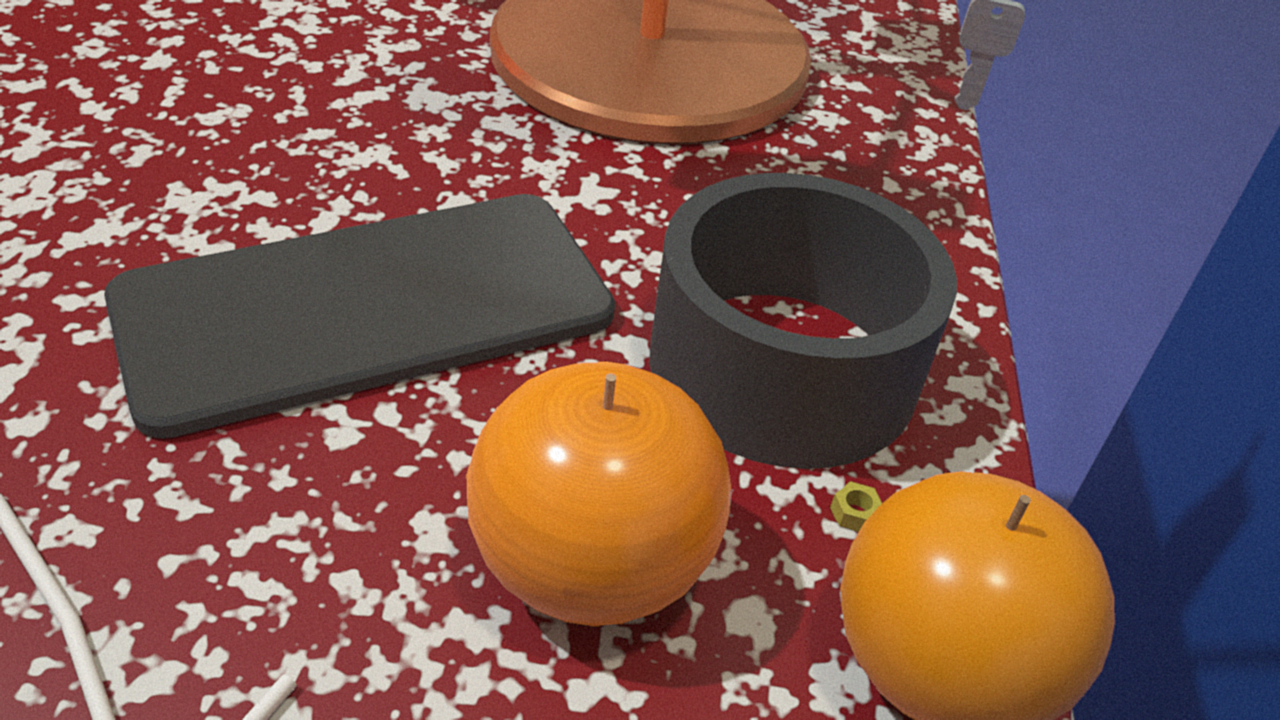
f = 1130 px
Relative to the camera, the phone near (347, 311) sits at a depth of 0.377 m.
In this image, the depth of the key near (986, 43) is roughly 0.384 m.
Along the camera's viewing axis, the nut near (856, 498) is 0.345 m out.
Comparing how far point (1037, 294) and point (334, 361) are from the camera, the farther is point (1037, 294).
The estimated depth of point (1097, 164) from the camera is 2.194 m.
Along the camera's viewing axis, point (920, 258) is 0.365 m out.
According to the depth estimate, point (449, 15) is 0.549 m from the camera.
